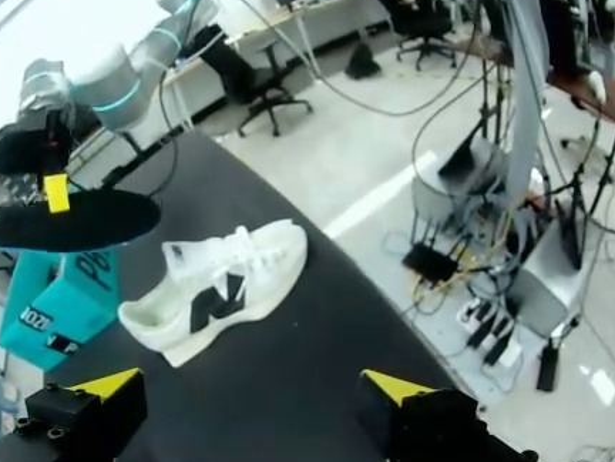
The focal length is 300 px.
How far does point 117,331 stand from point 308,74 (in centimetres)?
324.4

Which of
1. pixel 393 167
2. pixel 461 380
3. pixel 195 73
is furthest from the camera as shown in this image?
pixel 195 73

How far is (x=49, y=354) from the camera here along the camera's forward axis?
0.428 metres

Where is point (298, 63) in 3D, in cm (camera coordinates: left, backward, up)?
(3.0, -326.0, 203.1)

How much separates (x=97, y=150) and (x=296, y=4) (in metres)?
2.709

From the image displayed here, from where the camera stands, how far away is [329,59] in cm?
323.2

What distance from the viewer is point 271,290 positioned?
0.404 meters

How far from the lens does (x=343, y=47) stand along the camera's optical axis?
344.9cm

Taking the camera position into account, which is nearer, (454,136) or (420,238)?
(420,238)

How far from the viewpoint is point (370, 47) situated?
319.6cm

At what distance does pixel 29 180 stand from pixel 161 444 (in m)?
3.038

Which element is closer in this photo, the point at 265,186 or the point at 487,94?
the point at 265,186

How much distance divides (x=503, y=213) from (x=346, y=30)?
362.2 centimetres

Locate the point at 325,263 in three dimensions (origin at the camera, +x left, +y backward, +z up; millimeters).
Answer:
(-27, -444, -47)

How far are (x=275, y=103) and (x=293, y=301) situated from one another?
230.7 centimetres

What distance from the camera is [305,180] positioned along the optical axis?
1.842 meters

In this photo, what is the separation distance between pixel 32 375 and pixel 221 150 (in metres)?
2.538

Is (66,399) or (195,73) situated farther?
(195,73)

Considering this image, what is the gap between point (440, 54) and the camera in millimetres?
2586

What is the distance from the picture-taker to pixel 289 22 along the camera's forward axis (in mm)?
2875

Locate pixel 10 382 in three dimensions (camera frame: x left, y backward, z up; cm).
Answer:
(270.3, -147.1, -137.6)

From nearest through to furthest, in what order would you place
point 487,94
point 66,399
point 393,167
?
point 66,399
point 487,94
point 393,167

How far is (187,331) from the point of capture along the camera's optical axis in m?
0.362
